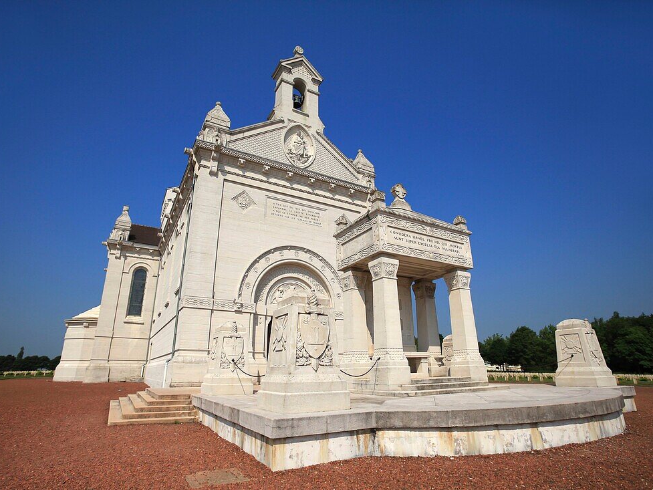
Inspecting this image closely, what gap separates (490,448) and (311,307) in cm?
406

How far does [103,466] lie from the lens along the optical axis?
625 centimetres

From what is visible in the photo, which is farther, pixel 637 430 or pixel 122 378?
pixel 122 378

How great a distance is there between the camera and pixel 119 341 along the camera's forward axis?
31661 millimetres

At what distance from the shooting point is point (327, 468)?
18.2ft

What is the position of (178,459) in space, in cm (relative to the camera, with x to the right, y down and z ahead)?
(-272, 393, 652)

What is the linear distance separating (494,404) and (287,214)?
16.7 metres

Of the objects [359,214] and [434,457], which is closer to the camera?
[434,457]

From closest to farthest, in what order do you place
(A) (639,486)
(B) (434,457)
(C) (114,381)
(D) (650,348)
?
(A) (639,486), (B) (434,457), (C) (114,381), (D) (650,348)

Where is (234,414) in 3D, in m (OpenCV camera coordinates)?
(-1.86, 3.41, 7.18)

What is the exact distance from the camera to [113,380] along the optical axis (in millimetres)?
30490

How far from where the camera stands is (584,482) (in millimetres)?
4901

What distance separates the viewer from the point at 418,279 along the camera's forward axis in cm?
1576

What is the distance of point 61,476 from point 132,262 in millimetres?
32383

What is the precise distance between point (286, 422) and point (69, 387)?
2676 cm

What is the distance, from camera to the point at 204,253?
60.9 feet

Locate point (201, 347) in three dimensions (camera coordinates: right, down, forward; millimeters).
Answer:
(-6082, 4966, 17289)

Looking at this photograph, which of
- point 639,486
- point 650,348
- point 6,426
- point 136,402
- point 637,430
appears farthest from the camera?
point 650,348

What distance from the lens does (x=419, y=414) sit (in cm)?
607

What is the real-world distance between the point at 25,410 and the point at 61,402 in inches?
88.1

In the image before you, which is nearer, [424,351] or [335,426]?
[335,426]

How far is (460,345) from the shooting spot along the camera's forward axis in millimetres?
13287

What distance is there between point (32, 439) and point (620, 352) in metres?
59.0
